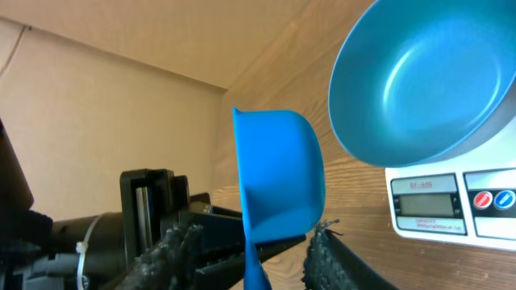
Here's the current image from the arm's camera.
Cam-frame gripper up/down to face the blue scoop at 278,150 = up
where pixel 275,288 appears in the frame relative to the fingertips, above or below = below
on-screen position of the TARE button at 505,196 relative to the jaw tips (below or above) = above
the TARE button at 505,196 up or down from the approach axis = down
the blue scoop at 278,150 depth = 137 millimeters
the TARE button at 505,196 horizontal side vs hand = right
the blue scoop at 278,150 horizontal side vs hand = right
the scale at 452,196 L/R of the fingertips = right
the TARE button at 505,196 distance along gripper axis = 100 millimeters
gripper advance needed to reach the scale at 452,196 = 126 millimeters
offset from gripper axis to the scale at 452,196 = 181 millimeters to the right; 73 millimeters down
